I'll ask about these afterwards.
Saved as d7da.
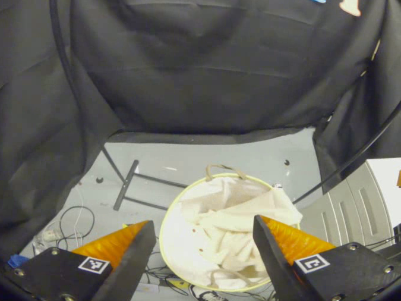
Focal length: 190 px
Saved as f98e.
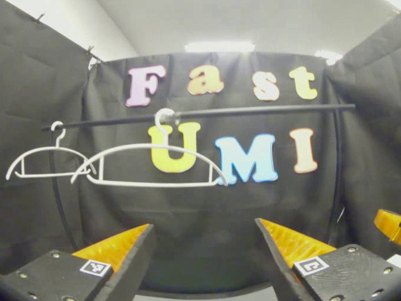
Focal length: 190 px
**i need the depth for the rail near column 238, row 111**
Roughly 45.5 cm

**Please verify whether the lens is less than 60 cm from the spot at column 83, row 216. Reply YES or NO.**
NO

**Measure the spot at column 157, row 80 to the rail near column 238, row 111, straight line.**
Roughly 104.2 cm

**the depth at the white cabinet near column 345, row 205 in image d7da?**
Roughly 52.7 cm

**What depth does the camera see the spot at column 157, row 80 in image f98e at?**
Roughly 128.7 cm

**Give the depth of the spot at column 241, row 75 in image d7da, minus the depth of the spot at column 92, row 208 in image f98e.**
-20.0 cm

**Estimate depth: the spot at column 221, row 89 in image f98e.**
Roughly 122.3 cm

